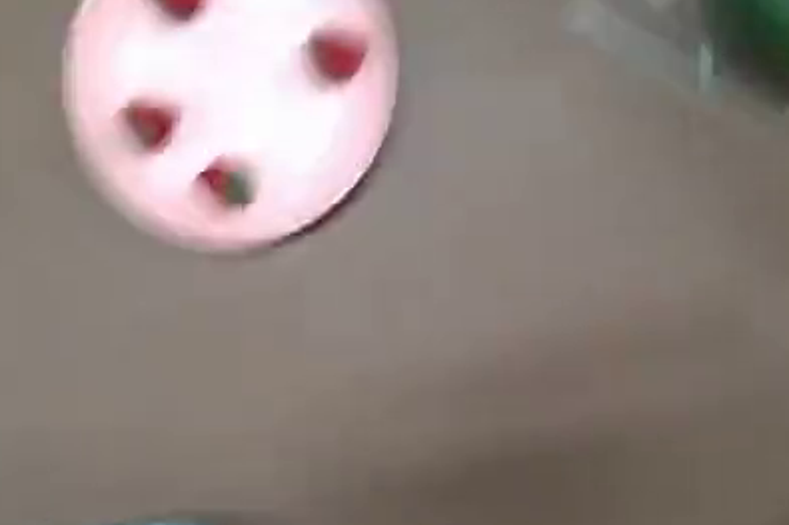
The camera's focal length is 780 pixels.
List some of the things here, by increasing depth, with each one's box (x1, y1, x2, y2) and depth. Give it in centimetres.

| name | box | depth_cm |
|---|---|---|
| red strawberry | [308, 28, 368, 84] | 46.4 |
| red strawberry | [122, 100, 178, 150] | 48.2 |
| red strawberry | [198, 158, 254, 208] | 48.7 |

